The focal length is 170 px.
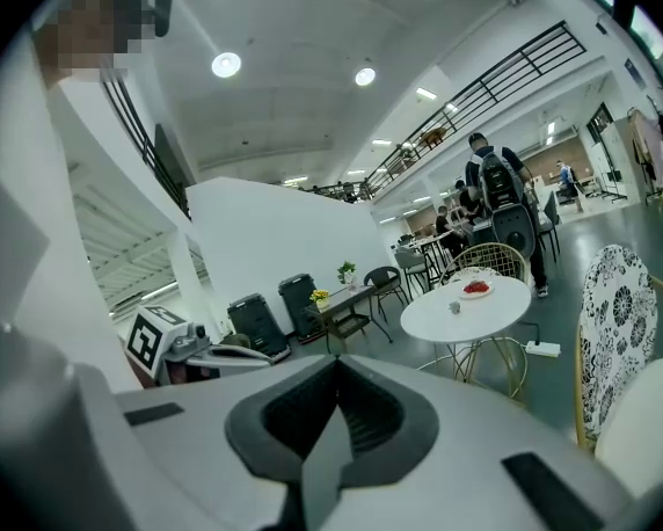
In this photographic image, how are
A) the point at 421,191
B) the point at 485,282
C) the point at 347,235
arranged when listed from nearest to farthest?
the point at 485,282
the point at 347,235
the point at 421,191

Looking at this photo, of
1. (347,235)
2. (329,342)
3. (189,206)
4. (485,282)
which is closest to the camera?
(485,282)

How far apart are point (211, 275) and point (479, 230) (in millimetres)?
4044

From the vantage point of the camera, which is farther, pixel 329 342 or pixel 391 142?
pixel 391 142

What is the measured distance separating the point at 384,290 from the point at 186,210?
12.767 ft

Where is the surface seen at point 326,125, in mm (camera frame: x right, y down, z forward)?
(-208, -4375, 4722)

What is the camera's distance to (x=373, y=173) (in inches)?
230.30

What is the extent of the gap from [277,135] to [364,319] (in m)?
5.572

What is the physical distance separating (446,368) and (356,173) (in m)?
6.864

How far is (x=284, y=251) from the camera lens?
10.893ft

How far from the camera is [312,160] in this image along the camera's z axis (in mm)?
5938

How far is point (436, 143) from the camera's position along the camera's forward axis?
4051mm

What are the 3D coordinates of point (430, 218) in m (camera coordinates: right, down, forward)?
(3.075, -1.493, 4.946)

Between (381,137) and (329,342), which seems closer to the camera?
(329,342)

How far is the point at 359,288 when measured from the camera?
178.5 cm

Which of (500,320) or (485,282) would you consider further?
(485,282)

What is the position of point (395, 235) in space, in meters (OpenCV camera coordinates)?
(2.042, -0.956, 5.361)

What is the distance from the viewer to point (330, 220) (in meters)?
3.873

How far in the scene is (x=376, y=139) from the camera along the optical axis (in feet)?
17.314

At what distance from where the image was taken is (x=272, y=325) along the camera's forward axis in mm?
2533

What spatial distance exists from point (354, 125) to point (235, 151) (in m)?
3.715

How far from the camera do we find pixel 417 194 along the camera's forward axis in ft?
16.647

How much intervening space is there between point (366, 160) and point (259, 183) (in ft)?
14.204
